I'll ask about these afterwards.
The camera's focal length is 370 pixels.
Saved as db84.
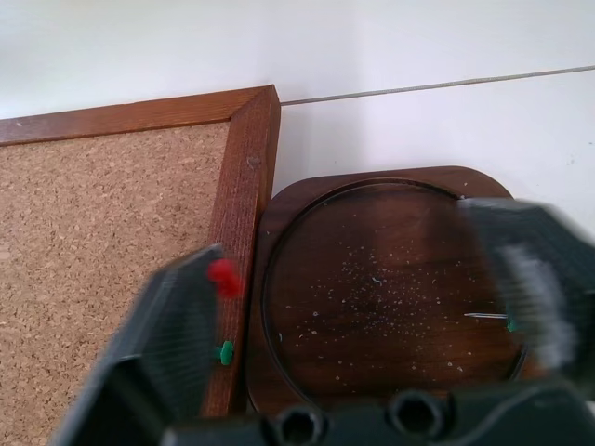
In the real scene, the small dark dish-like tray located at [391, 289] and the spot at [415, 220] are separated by 26mm, point to point.
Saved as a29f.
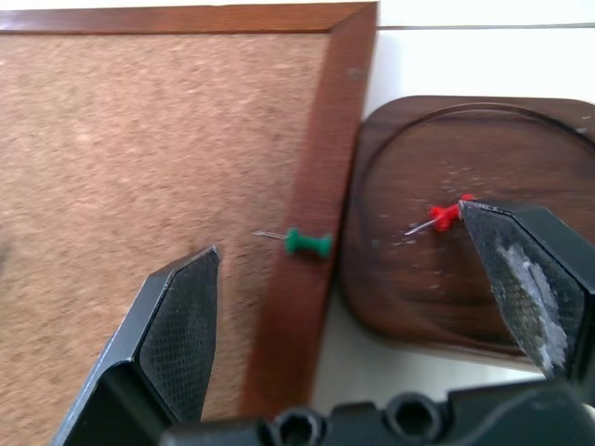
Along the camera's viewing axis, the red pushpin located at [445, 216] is 117mm out.
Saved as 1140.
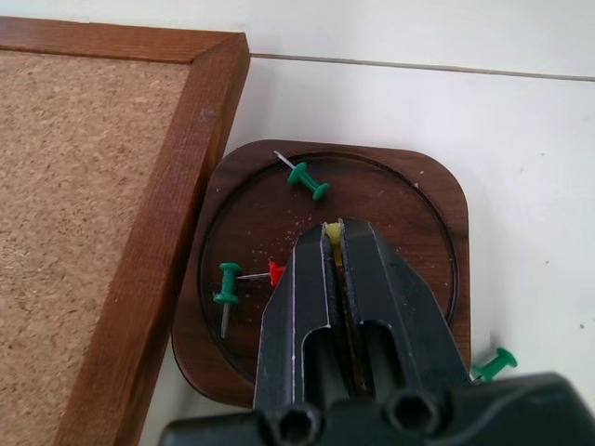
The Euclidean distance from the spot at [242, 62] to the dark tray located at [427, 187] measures 96mm.
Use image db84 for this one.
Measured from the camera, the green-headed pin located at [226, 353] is 116mm away.
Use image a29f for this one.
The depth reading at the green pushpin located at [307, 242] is 117mm.
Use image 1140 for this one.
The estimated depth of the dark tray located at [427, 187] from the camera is 133mm.
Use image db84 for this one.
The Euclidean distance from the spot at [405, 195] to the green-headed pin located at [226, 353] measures 83mm.
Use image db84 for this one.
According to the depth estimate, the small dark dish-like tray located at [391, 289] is 120mm from the camera.
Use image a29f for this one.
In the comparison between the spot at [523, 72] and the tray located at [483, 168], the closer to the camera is the tray located at [483, 168].
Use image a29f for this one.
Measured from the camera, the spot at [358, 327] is 111mm away.
